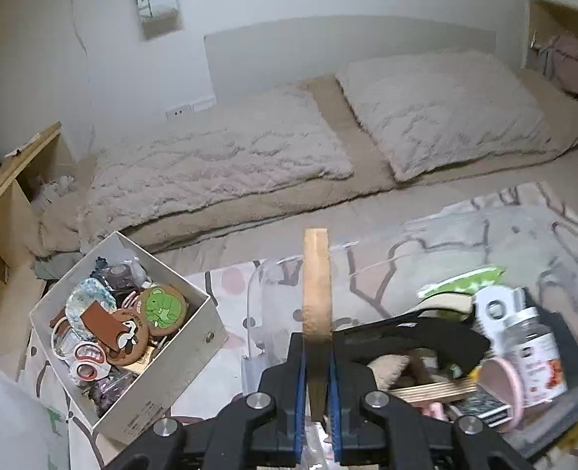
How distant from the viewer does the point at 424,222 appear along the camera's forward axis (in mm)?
593

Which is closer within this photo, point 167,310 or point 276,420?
point 276,420

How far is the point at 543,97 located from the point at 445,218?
33.24 inches

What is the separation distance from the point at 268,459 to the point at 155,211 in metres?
0.63

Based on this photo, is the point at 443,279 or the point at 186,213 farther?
the point at 186,213

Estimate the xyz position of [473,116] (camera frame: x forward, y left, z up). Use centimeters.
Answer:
(68.9, -50.8, 35.1)

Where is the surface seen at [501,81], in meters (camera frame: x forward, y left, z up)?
(0.731, -0.692, 0.542)

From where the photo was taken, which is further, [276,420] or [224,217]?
[224,217]

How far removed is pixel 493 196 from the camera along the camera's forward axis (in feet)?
2.03

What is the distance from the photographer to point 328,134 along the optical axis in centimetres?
72.8

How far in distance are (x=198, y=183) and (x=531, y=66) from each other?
5.005 feet

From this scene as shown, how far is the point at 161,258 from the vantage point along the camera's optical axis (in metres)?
0.65

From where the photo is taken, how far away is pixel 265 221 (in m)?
0.69

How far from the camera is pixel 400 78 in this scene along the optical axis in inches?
29.72

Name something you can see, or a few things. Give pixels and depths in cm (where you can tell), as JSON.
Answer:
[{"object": "flat wooden stick", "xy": [316, 289], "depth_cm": 9.0}, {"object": "clear container", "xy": [577, 369]}]

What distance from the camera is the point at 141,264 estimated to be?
548 mm

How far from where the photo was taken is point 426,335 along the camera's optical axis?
0.889ft

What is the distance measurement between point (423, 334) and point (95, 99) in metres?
1.10
